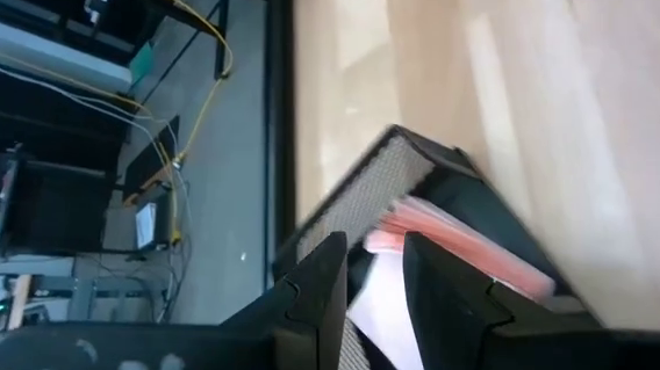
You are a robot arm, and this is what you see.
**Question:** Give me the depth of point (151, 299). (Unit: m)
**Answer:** approximately 2.833 metres

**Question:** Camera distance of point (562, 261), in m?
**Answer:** approximately 0.145 metres

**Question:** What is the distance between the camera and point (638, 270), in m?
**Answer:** approximately 0.128 metres

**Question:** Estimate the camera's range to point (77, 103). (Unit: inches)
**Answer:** approximately 150.0 inches

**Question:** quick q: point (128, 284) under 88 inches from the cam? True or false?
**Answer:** false

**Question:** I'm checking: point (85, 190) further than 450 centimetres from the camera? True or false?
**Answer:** false

